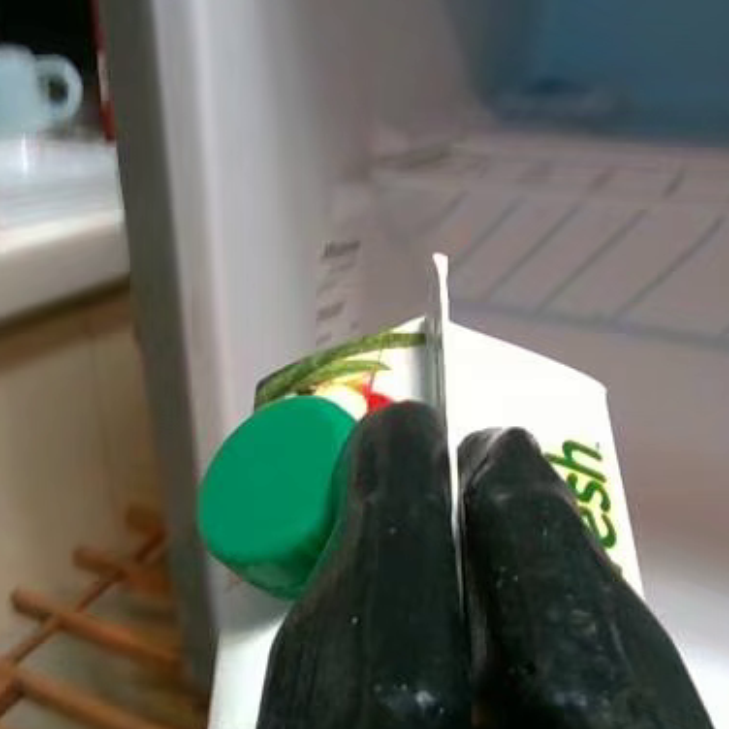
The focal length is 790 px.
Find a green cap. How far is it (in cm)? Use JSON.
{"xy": [264, 499], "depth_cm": 10.5}
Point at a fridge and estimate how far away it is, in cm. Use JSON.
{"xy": [702, 183], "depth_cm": 36.4}
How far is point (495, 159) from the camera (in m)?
0.39
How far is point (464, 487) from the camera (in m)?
0.09
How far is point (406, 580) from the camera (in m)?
0.07
